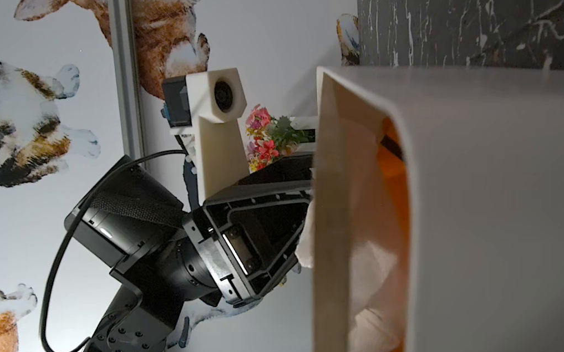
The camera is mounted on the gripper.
[request] If I'm looking through this camera, how far away is the point at [77, 226]?
[reply] ~31.9 centimeters.
[request] What's the distance to the point at [453, 45] from the camera position?
[reply] ~24.6 centimeters.
[request] Which of the point at [418, 40] or the point at [267, 127] is the shorter distance from the camera?
[reply] The point at [418, 40].
[request] How far into the scene is the point at [58, 105], counting from the camera?
[reply] ~74.8 centimeters.
[request] How far does the point at [58, 105] sit from the point at [32, 312]?
[reply] ~37.4 centimeters.
[request] Measure the point at [418, 40] to the point at [319, 39], straight line.
[reply] ~41.1 centimeters.
[request] Are the camera and the point at [32, 312] separated by more than 50 centimeters? (Y/N)
[reply] Y.
